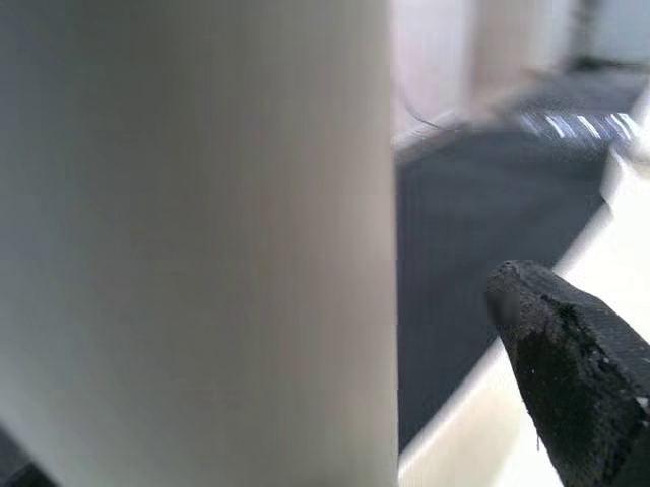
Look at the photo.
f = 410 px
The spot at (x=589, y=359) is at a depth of 6.6 cm.
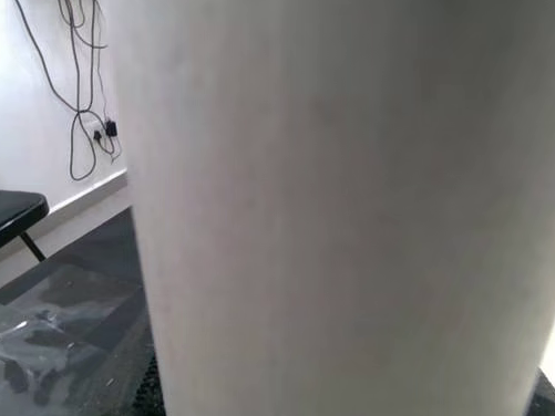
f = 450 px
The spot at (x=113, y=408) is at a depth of 6.1 cm.
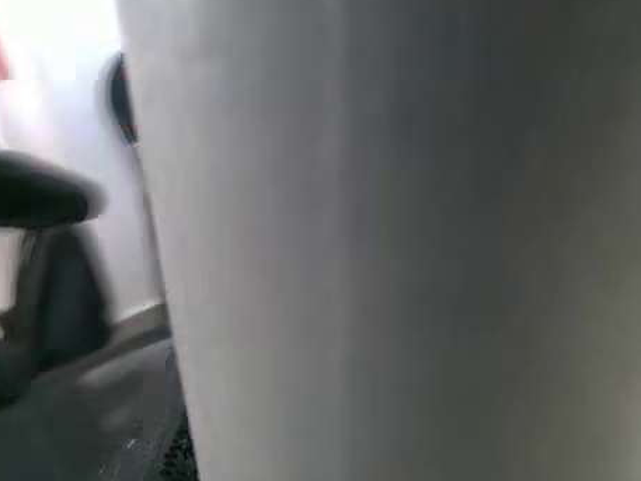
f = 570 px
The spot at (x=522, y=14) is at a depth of 4.4 cm.
